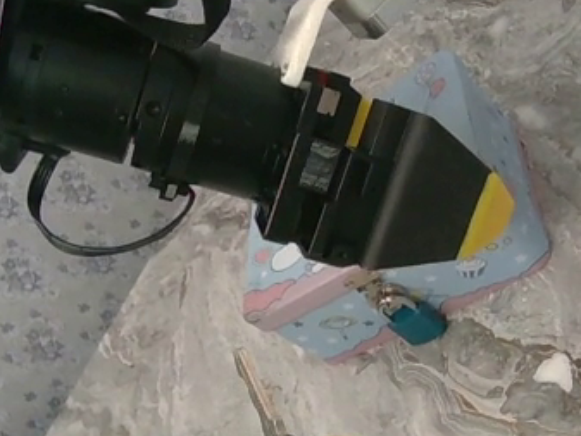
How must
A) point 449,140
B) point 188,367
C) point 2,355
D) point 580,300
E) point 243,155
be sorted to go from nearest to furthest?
point 449,140 → point 243,155 → point 580,300 → point 188,367 → point 2,355

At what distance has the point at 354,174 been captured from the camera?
0.241 metres

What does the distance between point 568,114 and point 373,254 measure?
0.234 m

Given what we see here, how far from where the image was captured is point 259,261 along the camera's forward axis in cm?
43.9

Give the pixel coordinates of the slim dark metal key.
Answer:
(264, 411)

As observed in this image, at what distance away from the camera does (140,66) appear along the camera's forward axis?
0.817 ft

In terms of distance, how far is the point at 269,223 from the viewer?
245mm

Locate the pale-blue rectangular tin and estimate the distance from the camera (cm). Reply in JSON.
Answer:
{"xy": [456, 109], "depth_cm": 37.3}

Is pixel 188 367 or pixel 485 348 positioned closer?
pixel 485 348

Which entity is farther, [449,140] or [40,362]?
[40,362]

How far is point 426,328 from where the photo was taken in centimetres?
38.9

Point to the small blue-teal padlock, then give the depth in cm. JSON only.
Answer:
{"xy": [411, 319], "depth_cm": 38.6}

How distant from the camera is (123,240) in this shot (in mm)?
815

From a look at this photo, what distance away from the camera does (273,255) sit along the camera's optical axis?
43.1 centimetres

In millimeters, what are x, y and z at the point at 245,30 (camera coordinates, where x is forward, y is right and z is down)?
(883, -58, -245)

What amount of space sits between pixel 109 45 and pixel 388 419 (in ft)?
0.856

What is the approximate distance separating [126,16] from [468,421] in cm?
25.9

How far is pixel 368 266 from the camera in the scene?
245mm

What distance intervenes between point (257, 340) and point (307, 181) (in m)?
0.306

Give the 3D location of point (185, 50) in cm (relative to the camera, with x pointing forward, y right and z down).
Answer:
(25.5, -4.0, -6.3)
